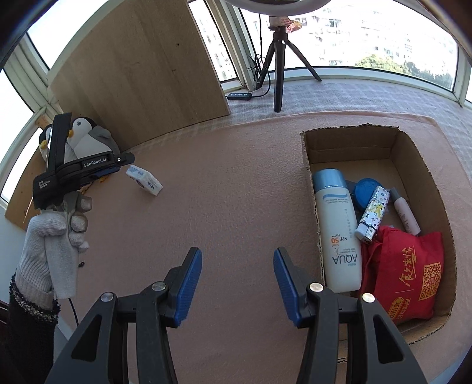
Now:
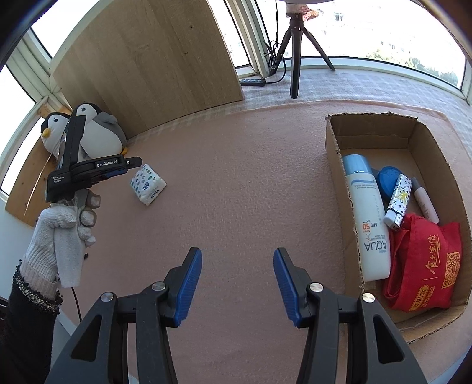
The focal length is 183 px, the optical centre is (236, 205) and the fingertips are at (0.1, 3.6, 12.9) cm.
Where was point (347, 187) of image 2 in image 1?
[314, 203]
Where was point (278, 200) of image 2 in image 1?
[255, 214]
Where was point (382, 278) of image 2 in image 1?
[353, 290]
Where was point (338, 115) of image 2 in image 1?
[313, 130]
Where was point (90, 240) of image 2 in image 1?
[82, 246]
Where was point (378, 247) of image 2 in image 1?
[347, 260]
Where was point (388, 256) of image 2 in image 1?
[359, 269]
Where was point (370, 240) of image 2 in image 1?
[339, 253]
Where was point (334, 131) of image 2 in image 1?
[307, 147]
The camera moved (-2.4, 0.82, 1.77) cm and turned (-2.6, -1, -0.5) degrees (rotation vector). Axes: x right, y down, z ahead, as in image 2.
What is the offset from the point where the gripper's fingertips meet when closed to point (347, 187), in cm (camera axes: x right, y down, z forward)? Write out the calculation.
In image 1: (314, 203)
Lens distortion: too large to triangulate
Depth by eye ~ 14.4 cm
Right of the camera ~ 10.0 cm
Down from the camera ~ -1.6 cm
Offset = (right, down, depth) - fingertips = (10.0, -1.6, 14.4) - (0.1, 3.6, 12.9) = (9.9, -5.2, 1.5) cm
Would closing now pinch that exact spot? no
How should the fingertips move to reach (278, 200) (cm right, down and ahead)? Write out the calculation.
In image 1: (255, 214)
Lens distortion: small
Without the rotation = (255, 214) rotated by (2.6, 1, 0.5) degrees = (258, 206)
Parallax in x = 258 - 278 = -20 px
Pixels from centre = 258 - 236 = 22 px
Depth = (focal length * move right - pixels from centre * move ahead) / parallax = (183 * (-2.4) - 22 * 1.77) / (-20) = (-439.2 - 38.94) / (-20) = -478.14 / (-20) = 23.9 cm
Right of the camera = (x - centre x) * depth / focal length = (278 - 236) * 23.9 / 183 = 5.5 cm
Down from the camera = (y - centre y) * depth / focal length = (200 - 205) * 23.9 / 183 = -0.7 cm
Offset = (right, down, depth) - fingertips = (5.5, -0.7, 23.9) - (0.1, 3.6, 12.9) = (5.4, -4.3, 11.0) cm
Would closing now pinch that exact spot? no
